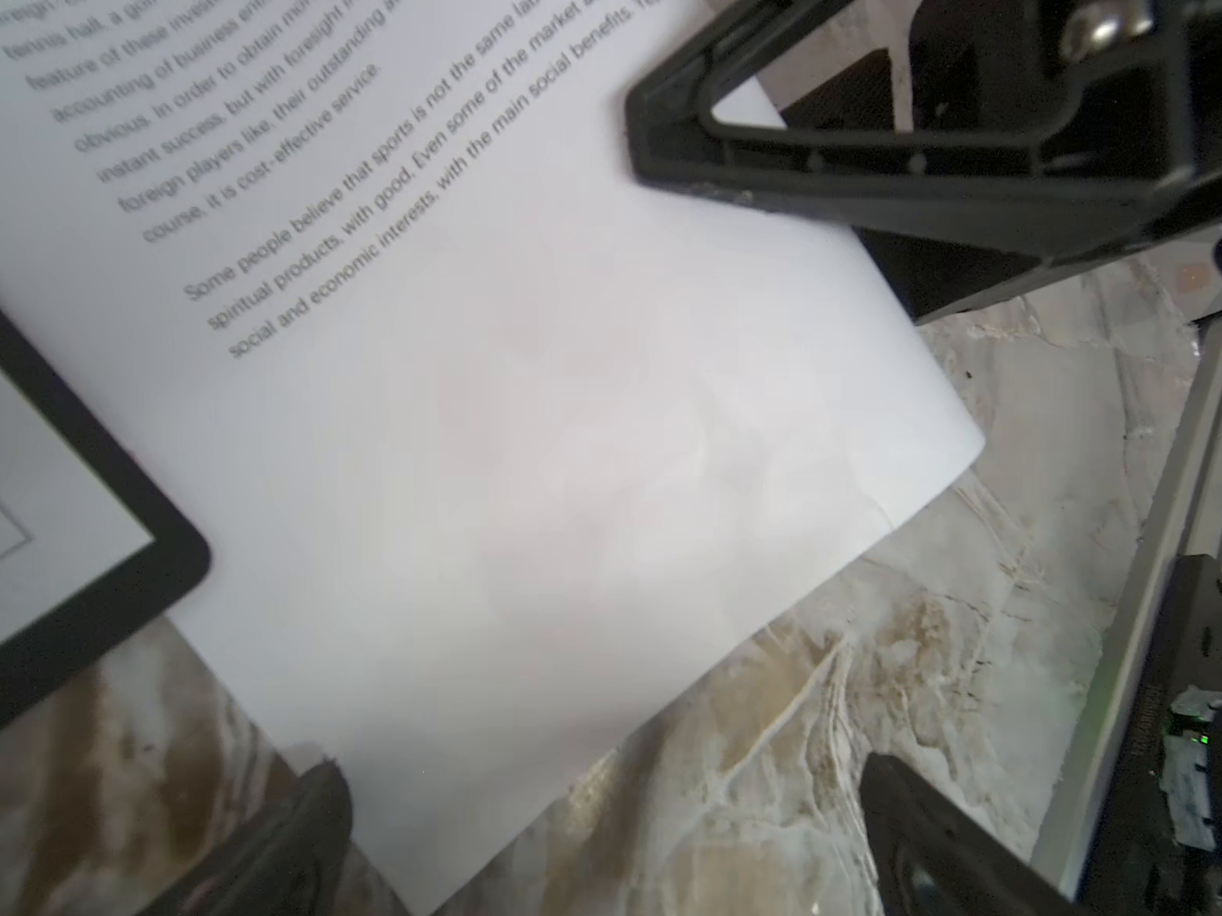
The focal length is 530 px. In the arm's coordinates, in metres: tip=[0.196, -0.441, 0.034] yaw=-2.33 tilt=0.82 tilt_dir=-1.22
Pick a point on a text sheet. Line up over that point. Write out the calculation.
Text sheet: pixel (513, 408)
Going straight down, the gripper lands at: (557, 773)
Error right in the picture ≈ -0.019 m
Error up in the picture ≈ 0.066 m
Picture right, in the arm's axes = (cos(yaw), sin(yaw)) = (cos(-2.33), sin(-2.33)) = (-0.688, -0.725)
Picture up, in the arm's axes = (-sin(yaw), cos(yaw)) = (0.725, -0.688)
Move = error right × picture right + error up × picture up = -0.019 × (-0.688, -0.725) + 0.066 × (0.725, -0.688) = (0.061, -0.032) m
Goal = tip + move = (0.196, -0.441) + (0.061, -0.032) = (0.257, -0.473) m
Distance to move = √(0.061² + (-0.032)²) = 0.069 m
Lined up to begin with (within 0.02 m)? 0.069 ≥ 0.02, so no
